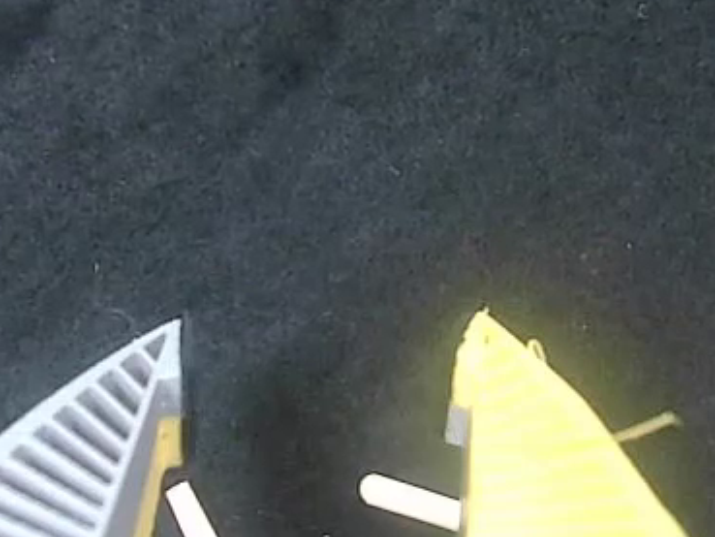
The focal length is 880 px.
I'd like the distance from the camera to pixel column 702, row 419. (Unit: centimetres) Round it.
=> Around 18 centimetres.
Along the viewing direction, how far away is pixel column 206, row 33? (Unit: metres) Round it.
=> Estimated at 0.17 metres.
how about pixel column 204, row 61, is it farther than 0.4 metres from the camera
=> No.
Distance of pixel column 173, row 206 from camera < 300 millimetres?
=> Yes.
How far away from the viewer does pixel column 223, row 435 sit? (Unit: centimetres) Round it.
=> It's 16 centimetres away.
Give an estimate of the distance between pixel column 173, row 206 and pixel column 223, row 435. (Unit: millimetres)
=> approx 44 millimetres
